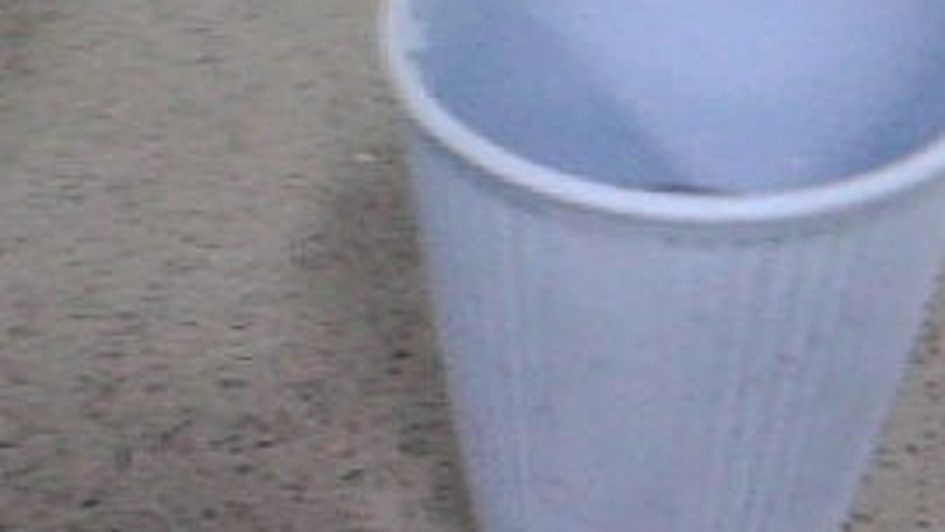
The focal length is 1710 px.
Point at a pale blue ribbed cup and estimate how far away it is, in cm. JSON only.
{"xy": [701, 99], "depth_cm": 26.7}
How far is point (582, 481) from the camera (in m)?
0.230
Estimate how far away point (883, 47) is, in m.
0.243
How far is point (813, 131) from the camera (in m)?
0.261
